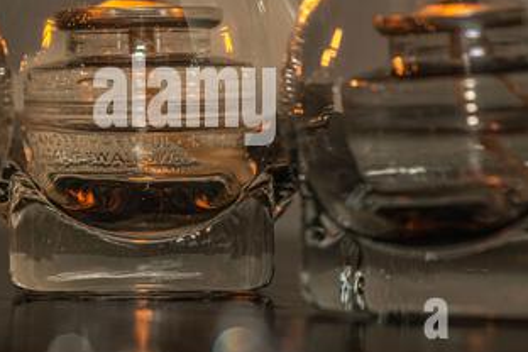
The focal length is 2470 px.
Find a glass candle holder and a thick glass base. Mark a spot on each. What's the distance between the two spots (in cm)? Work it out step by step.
Glass candle holder: at (146, 127), depth ≈ 64.3 cm
Thick glass base: at (139, 259), depth ≈ 65.3 cm
Difference across the image ≈ 3.5 cm
Depth difference = 65.3 - 64.3 = 1.0 cm
Total distance = √(difference across the image² + depth difference²) = √(3.5² + 1.0²) = 3.6 cm
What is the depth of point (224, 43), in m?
0.661
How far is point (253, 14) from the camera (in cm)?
67.1
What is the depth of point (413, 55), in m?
0.601
